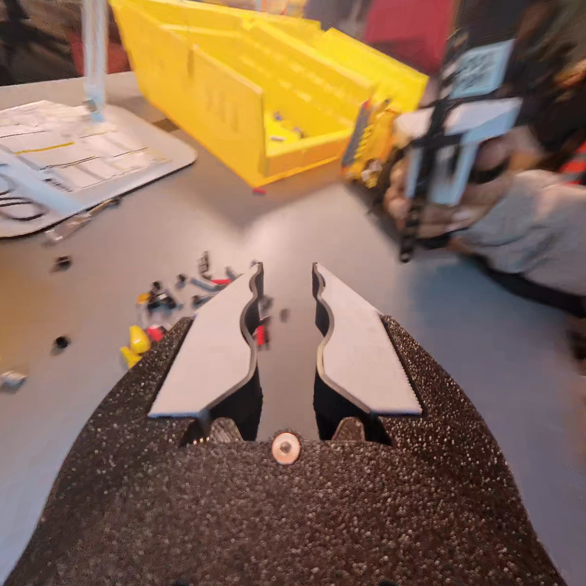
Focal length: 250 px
what is distance of the spot at pixel (61, 247) to the camera
Use mm.
201 millimeters.
How much distance separates the camera from the spot at pixel (361, 191)? Use mm.
Estimated at 377 millimeters.
Need the closer of the spot at pixel (407, 367) and the spot at pixel (8, 482) to the camera.
That would be the spot at pixel (407, 367).
Next: the spot at pixel (531, 189) or the spot at pixel (293, 450), which is closer to the camera?
The spot at pixel (293, 450) is nearer the lens.
Next, the distance between the spot at pixel (293, 450) and the spot at pixel (361, 191). Use mm.
Just about 390 millimeters.
